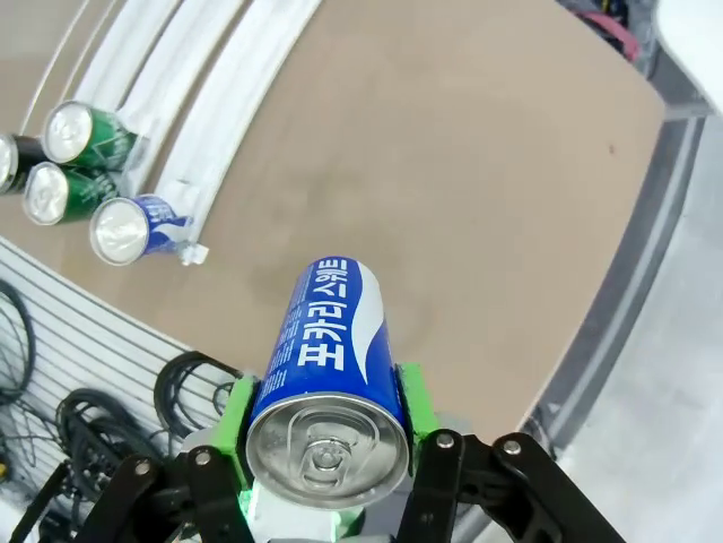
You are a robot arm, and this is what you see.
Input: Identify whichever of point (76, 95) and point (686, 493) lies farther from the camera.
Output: Point (686, 493)
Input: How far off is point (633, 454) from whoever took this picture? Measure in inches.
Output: 46.1 inches
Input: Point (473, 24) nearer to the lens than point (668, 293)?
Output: Yep
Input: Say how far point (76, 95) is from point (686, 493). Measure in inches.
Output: 65.0 inches
